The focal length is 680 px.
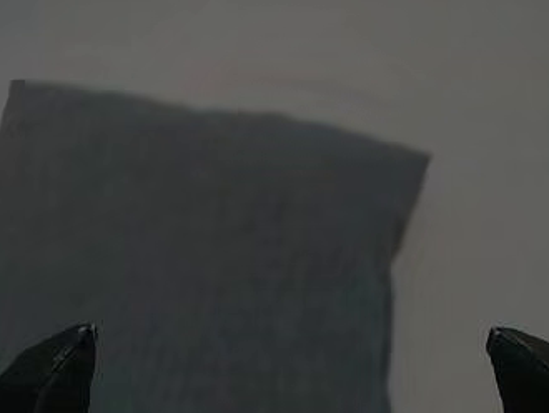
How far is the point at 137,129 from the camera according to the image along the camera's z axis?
15.39 inches

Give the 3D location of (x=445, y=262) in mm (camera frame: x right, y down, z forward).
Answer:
(101, 34, 405)

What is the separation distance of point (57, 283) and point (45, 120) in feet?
0.447

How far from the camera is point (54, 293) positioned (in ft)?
1.040

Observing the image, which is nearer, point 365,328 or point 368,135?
point 365,328

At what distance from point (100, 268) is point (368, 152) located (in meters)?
0.188

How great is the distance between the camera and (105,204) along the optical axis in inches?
13.90

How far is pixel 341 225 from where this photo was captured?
1.190ft

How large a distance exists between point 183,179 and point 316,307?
0.338ft

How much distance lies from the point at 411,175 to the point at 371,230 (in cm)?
7.4

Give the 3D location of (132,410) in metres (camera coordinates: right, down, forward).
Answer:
(-0.058, 0.084, 0.268)

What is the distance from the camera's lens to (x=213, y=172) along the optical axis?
0.368 m

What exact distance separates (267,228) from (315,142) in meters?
0.084

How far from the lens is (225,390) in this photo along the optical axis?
28.1 centimetres

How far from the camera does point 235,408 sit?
0.906ft

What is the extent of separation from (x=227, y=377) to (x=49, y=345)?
0.630 feet

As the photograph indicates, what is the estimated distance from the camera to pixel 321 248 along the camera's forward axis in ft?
1.133

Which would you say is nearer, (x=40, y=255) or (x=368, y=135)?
(x=40, y=255)

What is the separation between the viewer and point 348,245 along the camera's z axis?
354 mm

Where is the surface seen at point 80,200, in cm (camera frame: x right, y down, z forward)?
(-10.4, -0.3, 35.8)
